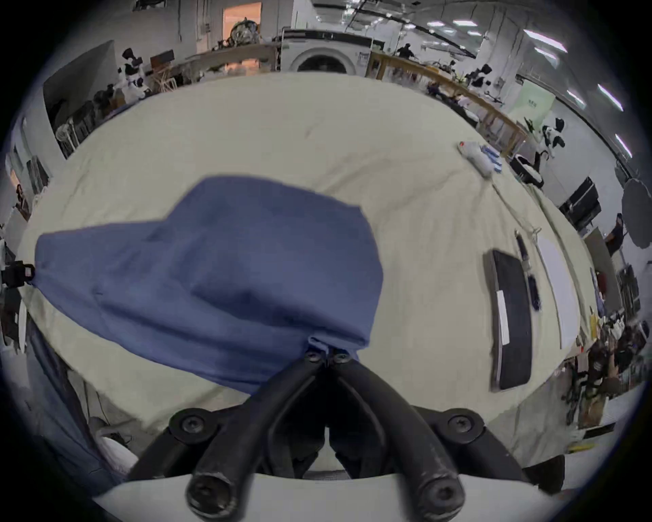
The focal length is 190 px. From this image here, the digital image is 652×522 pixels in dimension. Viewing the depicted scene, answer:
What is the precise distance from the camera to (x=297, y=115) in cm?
29.8

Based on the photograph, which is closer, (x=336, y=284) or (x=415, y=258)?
(x=336, y=284)

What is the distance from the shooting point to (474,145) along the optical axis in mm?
301

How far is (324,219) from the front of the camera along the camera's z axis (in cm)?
16.5

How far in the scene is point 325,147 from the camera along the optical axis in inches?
9.63

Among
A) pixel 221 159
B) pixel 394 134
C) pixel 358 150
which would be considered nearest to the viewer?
pixel 221 159

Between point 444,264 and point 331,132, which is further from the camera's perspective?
point 331,132

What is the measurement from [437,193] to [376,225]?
0.124 metres

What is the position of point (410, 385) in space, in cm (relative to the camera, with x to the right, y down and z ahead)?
(6.5, 9.5, 11.9)

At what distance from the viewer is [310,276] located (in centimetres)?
14.4

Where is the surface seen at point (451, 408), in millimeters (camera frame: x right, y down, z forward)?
(106, 124, 108)

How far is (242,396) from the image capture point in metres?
0.093

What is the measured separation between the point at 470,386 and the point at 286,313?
0.579 feet

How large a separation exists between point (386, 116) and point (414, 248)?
1.214ft

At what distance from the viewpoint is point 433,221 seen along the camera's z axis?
19.8 centimetres

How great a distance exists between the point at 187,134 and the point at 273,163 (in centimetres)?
22.8

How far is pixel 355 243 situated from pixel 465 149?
40.3 cm

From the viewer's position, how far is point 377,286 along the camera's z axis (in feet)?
0.502

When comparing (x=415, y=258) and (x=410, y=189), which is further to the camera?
(x=410, y=189)

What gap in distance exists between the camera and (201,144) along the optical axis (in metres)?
0.234

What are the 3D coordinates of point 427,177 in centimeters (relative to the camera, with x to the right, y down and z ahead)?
(14.8, -12.1, 24.0)

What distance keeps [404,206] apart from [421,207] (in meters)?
0.025

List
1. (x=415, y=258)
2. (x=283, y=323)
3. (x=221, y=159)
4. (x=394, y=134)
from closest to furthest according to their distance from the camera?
1. (x=283, y=323)
2. (x=415, y=258)
3. (x=221, y=159)
4. (x=394, y=134)
